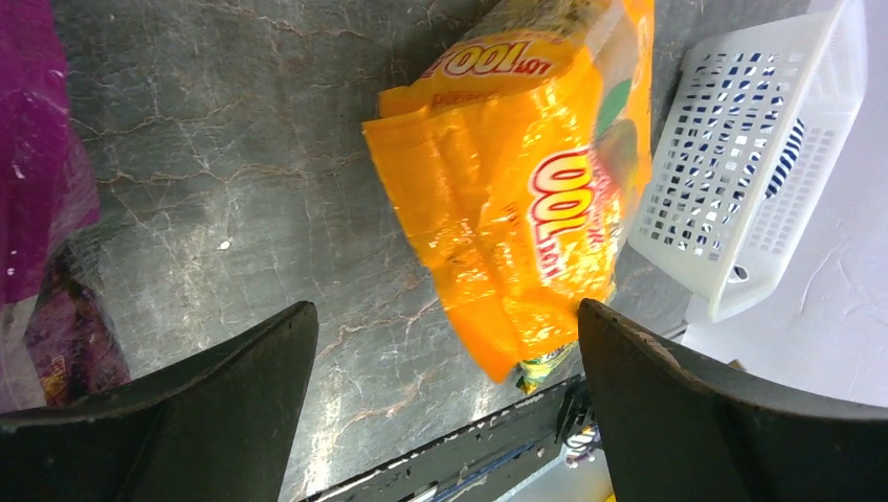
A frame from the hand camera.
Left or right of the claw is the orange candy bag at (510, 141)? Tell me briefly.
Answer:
Right, as far as I can tell.
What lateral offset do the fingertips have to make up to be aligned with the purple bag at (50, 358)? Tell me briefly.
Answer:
99 mm to the left.
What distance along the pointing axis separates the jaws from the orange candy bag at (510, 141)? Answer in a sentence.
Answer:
That'd be 40 mm.
